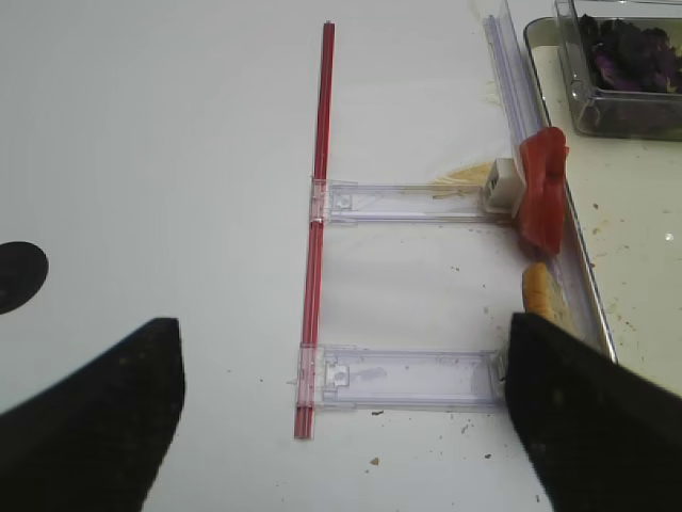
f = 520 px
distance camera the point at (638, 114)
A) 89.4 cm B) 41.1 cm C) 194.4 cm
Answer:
B)
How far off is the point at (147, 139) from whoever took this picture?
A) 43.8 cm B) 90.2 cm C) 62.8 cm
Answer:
A)
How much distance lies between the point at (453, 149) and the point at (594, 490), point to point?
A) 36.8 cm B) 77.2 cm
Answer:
A)
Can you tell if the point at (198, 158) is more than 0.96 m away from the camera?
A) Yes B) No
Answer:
B)
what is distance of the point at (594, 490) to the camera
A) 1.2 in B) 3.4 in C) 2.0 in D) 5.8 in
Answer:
B)
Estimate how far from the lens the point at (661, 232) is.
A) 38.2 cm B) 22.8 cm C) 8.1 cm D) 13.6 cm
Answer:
A)
